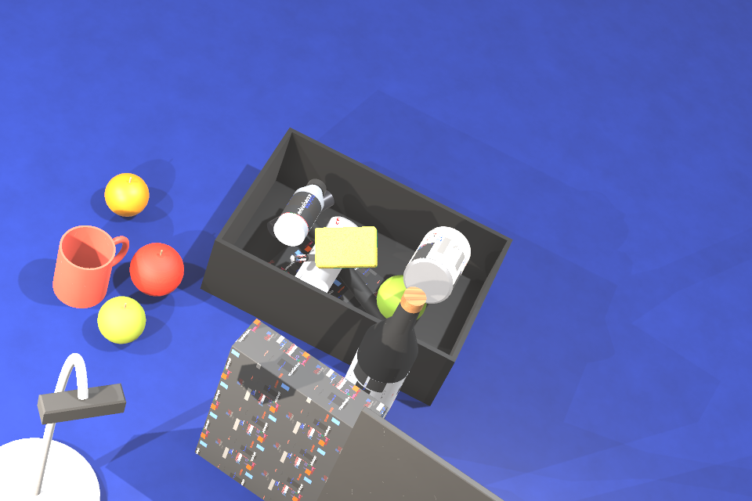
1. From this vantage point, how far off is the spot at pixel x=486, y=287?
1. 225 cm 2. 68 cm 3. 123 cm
1. 225 cm
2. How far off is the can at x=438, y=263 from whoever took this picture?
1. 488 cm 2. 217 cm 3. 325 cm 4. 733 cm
2. 217 cm
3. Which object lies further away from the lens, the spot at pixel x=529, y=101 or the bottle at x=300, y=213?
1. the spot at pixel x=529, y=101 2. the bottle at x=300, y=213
1. the spot at pixel x=529, y=101
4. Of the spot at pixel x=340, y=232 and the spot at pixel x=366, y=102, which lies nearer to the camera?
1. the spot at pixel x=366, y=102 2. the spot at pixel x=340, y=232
2. the spot at pixel x=340, y=232
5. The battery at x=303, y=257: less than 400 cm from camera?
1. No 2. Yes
2. Yes
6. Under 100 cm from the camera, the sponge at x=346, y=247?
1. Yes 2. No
2. No
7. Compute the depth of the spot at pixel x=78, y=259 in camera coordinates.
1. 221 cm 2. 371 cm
1. 221 cm
